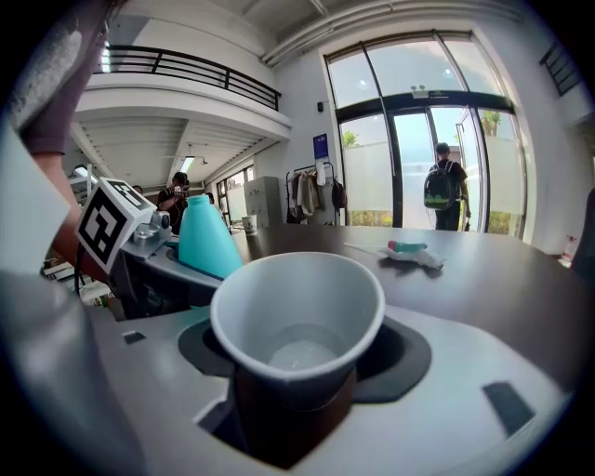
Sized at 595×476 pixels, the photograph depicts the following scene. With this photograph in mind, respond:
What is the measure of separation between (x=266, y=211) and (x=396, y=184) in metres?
2.59

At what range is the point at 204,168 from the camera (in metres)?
4.34

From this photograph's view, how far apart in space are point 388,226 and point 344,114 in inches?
88.48

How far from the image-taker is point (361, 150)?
2.21 metres

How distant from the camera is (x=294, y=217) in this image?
108.91 inches

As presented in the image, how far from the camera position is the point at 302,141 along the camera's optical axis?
8.365 feet

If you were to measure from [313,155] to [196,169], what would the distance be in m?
4.49

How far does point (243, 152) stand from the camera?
361.1 cm

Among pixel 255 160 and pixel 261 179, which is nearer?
pixel 261 179

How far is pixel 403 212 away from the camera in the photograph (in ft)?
6.62

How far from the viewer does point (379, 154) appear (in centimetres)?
204.0

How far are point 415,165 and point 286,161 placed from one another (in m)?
2.47

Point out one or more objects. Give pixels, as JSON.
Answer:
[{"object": "paper cup", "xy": [298, 320]}, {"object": "glass doors", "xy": [417, 158]}]

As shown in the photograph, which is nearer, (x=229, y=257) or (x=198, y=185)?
(x=229, y=257)

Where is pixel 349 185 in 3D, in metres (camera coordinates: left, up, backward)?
(-0.939, 0.889, -2.519)

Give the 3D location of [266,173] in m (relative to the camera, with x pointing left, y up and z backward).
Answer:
(0.850, 1.490, -3.354)

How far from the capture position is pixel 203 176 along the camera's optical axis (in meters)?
5.17
